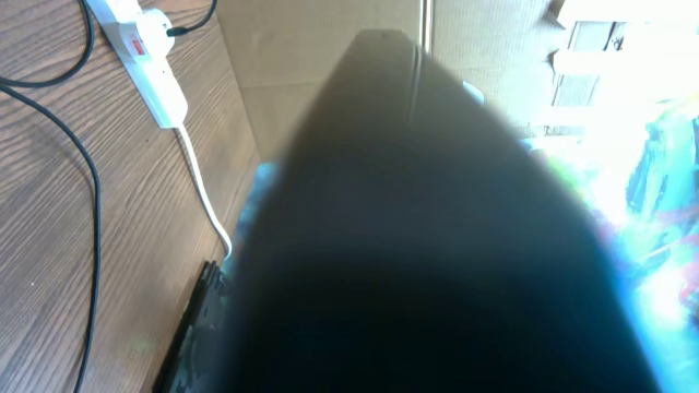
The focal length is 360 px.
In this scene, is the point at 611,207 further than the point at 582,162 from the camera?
Yes

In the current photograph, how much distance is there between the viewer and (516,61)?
2.576 feet

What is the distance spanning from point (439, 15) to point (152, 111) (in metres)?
0.576

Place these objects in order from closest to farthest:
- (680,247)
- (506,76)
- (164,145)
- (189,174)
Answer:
(164,145) < (189,174) < (506,76) < (680,247)

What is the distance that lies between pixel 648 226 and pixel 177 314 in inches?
53.49

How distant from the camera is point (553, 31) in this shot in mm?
745

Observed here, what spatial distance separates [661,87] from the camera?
834 millimetres

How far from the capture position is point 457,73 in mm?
802

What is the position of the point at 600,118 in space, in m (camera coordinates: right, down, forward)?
(0.629, -0.198, 0.884)

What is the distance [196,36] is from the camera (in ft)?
2.076

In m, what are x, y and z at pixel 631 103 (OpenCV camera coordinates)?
(0.688, -0.230, 0.857)

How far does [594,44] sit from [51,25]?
93.7 centimetres

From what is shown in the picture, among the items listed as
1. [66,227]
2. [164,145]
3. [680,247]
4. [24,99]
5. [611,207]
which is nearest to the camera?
[24,99]

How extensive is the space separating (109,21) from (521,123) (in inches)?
33.61

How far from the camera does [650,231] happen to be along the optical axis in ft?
3.741

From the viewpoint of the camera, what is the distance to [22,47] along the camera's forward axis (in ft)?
1.018

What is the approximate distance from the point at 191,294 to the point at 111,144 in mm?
265

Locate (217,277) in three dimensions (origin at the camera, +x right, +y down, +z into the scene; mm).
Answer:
(-234, 143, 627)

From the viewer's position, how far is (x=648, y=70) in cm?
80.4

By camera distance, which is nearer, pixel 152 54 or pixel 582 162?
pixel 152 54

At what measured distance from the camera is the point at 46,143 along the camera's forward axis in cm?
32.7

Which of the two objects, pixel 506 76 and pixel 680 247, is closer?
pixel 506 76

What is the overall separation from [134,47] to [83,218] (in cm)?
20.3
